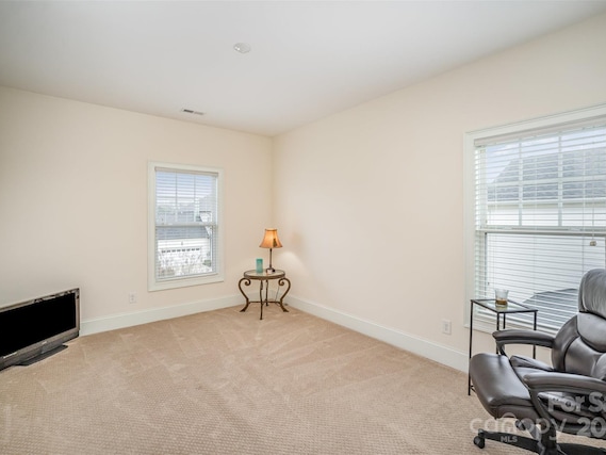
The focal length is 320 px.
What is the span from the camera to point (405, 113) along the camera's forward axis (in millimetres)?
3212

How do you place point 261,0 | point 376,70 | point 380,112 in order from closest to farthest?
point 261,0, point 376,70, point 380,112

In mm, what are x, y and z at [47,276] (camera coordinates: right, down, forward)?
(-2738, 526, 3565)

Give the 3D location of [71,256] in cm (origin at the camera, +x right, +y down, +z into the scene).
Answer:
(-258, 32, 370)

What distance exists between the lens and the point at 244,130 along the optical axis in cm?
485

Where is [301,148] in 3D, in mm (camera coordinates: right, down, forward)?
(-7, -1150, 4665)

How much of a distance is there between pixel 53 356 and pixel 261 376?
82.5 inches

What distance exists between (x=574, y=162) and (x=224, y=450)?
2957 mm

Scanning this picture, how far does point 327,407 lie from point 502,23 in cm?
293

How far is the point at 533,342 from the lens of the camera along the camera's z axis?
6.29 feet

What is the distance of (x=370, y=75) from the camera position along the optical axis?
9.62ft

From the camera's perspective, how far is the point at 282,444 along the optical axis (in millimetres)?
1909

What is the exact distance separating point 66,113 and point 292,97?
2486 millimetres

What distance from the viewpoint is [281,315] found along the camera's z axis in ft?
14.4

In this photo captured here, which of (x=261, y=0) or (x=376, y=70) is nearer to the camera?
(x=261, y=0)

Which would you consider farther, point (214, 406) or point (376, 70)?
point (376, 70)

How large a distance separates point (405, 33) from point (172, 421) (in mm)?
3115

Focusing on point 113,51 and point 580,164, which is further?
point 113,51

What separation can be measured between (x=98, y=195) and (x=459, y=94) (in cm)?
400

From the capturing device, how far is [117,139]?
3948 mm

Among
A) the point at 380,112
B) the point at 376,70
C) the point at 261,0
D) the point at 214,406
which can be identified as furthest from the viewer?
the point at 380,112

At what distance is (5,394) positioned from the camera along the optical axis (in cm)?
250

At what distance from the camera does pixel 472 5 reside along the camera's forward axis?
1.95m
